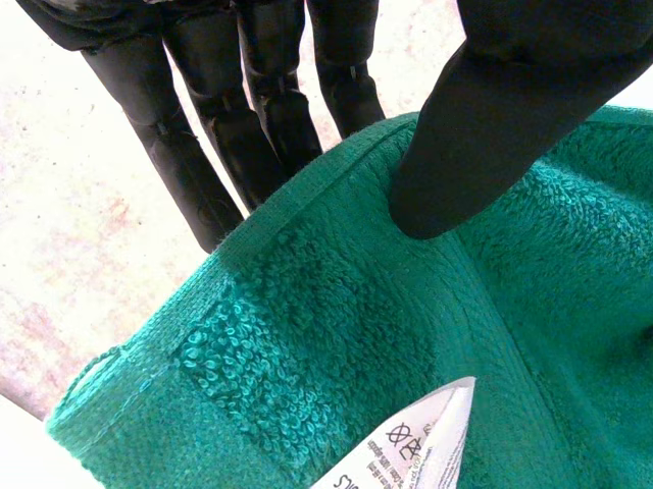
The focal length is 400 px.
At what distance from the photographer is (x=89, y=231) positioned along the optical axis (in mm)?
618

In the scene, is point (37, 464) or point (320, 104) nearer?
point (37, 464)

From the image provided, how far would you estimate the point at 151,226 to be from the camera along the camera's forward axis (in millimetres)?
641

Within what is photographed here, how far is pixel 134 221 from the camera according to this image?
0.634m

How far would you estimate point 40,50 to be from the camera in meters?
0.585

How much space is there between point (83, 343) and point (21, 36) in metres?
0.466

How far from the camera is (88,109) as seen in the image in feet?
1.990

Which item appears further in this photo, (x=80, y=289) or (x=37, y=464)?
(x=80, y=289)

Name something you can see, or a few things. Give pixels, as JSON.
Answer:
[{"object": "towel", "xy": [337, 337]}, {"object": "white care label", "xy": [408, 448]}]

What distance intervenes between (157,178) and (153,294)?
18.8 centimetres

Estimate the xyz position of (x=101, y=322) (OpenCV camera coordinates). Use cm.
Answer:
(-35.8, 11.8, 63.1)

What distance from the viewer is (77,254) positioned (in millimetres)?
615

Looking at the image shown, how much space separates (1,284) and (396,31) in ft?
2.542

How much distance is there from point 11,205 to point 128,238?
16.5 centimetres

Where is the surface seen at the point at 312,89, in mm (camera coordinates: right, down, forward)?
(-26, -278, 697)

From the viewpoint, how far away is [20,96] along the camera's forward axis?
0.582 metres

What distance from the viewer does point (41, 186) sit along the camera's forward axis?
59.6 centimetres
